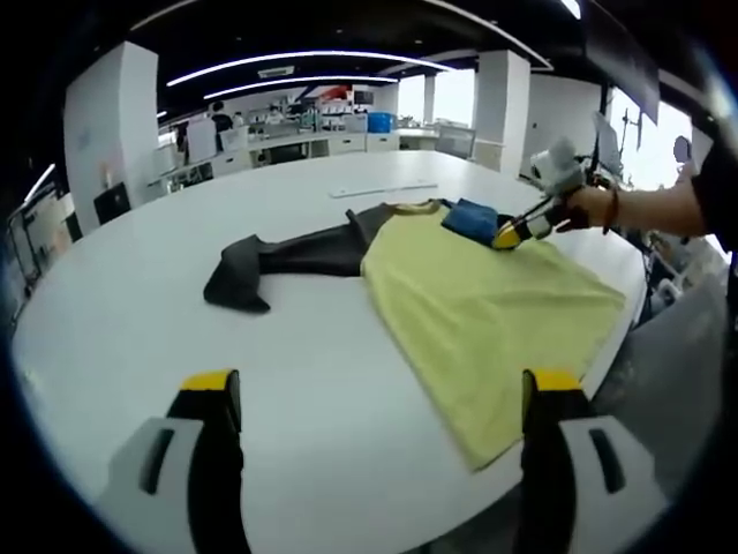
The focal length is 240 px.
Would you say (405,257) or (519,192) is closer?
(405,257)

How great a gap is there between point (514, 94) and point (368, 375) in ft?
16.42

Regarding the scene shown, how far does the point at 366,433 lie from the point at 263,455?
0.08m

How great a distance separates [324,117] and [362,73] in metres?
2.27

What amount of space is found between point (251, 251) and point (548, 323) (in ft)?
1.24

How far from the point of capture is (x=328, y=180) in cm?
66.9

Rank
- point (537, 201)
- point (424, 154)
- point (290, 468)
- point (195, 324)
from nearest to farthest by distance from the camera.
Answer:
point (290, 468), point (195, 324), point (537, 201), point (424, 154)

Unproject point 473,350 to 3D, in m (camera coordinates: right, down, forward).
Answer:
(0.090, 0.075, 0.209)

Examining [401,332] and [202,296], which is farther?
[202,296]

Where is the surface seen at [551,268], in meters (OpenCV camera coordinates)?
(0.280, -0.004, 0.320)

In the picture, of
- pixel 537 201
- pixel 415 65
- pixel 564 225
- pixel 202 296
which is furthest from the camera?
pixel 415 65

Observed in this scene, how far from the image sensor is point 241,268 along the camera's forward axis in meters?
0.26

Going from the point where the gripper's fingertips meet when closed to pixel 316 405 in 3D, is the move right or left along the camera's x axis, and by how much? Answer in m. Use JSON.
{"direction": "left", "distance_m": 0.046}

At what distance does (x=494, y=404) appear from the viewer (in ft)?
0.53

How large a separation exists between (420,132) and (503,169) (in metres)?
1.92

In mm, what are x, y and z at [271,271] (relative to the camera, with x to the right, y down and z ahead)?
(-143, 1, 306)

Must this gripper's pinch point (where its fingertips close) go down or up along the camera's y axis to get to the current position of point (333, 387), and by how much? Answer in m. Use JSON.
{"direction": "down", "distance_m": 0.045}

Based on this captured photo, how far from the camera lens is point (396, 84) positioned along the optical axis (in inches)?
233.25

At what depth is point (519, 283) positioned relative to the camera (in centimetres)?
28.9

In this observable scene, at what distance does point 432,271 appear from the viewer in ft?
1.01

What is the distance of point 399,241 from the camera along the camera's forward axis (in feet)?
1.21

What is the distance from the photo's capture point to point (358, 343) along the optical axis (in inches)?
8.69

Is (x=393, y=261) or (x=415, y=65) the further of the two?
(x=415, y=65)

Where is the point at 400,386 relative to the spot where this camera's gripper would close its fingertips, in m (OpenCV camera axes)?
(0.021, 0.044, 0.061)

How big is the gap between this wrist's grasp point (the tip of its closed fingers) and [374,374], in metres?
0.08

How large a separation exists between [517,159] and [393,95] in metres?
4.54

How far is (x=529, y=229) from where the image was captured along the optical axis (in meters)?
0.30
